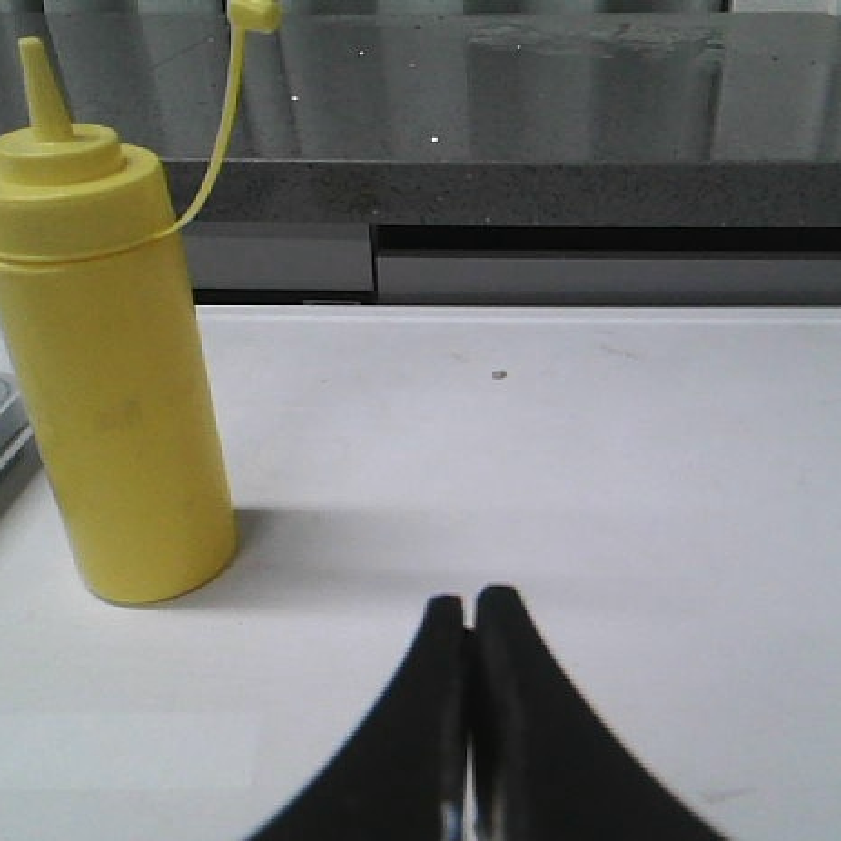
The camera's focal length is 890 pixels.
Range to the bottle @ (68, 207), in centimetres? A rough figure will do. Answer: 27 centimetres
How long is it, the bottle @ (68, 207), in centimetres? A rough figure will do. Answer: 20 centimetres
